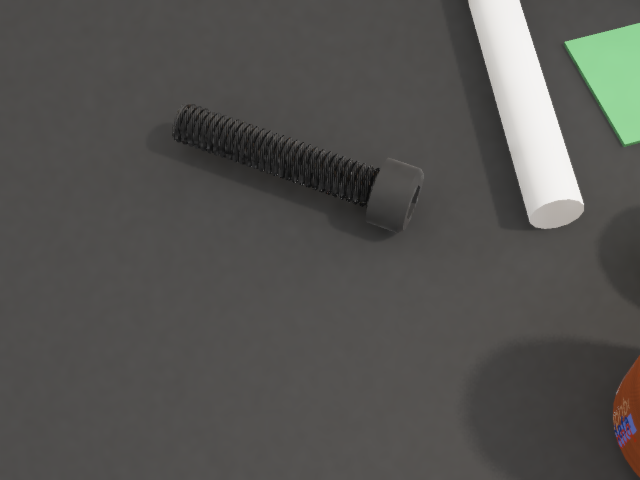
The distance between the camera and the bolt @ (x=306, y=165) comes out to 437mm.
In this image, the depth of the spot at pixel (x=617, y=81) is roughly 487mm.
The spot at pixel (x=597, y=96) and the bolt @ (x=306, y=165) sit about 157mm from each other.
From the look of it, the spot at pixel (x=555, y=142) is 441mm from the camera.
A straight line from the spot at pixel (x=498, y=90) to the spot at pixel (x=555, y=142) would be 43mm long.
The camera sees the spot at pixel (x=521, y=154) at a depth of 443mm.
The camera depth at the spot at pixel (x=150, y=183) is 459mm.
